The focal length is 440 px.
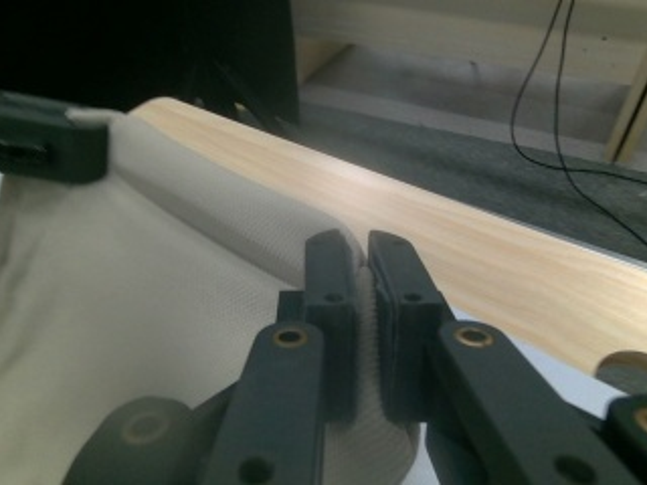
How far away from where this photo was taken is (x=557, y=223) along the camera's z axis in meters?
1.18

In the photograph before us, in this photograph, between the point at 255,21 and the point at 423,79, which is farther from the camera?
the point at 423,79

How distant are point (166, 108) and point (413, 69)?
1.50 meters

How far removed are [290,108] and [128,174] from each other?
122.5 centimetres

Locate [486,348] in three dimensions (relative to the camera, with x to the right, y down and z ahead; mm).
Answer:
(24, 16, 66)

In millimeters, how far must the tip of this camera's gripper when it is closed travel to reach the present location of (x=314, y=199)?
264

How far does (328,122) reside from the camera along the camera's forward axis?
1.61 metres

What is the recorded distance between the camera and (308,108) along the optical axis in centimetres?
168.5

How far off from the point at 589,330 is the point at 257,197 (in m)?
0.23

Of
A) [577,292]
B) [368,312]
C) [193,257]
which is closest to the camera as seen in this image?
[368,312]

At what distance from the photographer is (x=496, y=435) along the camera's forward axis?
0.05 m

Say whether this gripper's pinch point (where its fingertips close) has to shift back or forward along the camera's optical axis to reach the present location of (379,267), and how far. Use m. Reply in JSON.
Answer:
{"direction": "back", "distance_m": 0.021}

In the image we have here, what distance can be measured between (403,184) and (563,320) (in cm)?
16.1

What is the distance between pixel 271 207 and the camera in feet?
0.42

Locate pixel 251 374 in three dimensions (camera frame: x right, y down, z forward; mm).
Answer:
(-10, 18, 60)

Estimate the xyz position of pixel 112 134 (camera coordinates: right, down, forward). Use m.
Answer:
(-0.081, -0.042, 0.167)

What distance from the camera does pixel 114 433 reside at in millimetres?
52

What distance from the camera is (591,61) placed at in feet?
3.75

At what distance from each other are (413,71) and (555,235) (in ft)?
3.13

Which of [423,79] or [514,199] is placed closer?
[514,199]

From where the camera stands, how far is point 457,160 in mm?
1383

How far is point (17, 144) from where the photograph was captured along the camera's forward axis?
6.01 inches

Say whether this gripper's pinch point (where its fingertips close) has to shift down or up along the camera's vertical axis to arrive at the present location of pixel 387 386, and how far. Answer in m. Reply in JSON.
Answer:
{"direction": "down", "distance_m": 0.020}

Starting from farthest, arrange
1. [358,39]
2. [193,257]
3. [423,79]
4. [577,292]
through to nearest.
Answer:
[423,79]
[358,39]
[577,292]
[193,257]

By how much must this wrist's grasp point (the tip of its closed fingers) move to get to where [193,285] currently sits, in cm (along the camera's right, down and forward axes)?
(-5.2, 0.9, 3.9)

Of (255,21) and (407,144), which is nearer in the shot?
(255,21)

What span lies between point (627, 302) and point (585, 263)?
0.114 ft
